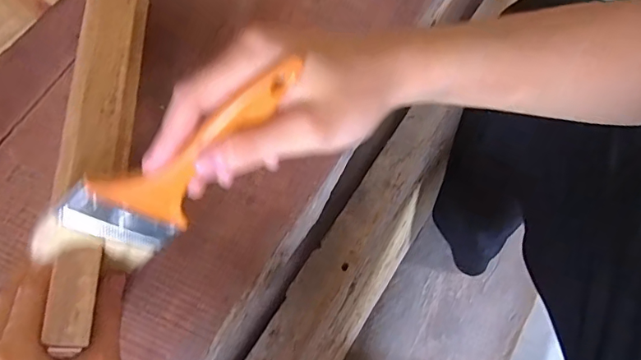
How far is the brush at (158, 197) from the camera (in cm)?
26.6
